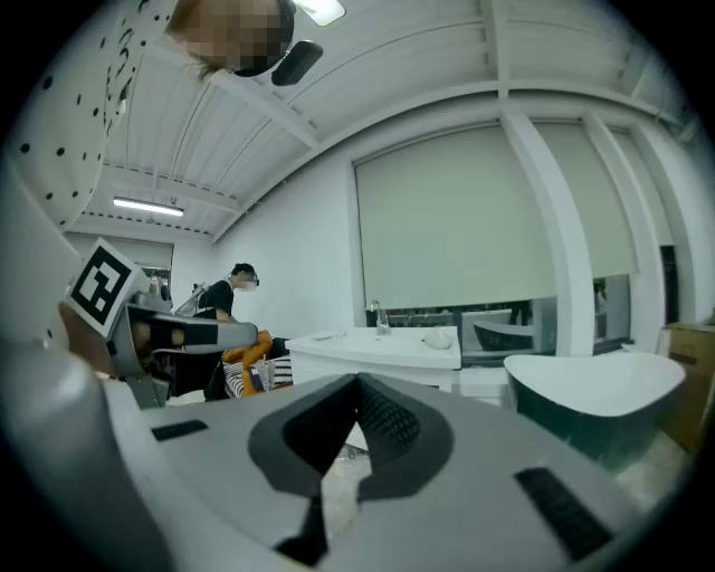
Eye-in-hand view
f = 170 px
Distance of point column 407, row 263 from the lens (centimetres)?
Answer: 133.5
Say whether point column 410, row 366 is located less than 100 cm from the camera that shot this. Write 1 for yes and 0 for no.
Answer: 1
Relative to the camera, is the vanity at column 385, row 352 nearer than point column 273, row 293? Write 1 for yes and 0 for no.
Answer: 1
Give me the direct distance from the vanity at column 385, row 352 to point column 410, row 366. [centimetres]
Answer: 12.5
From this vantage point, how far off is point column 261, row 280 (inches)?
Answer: 82.1
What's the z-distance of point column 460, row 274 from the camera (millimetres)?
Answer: 1129
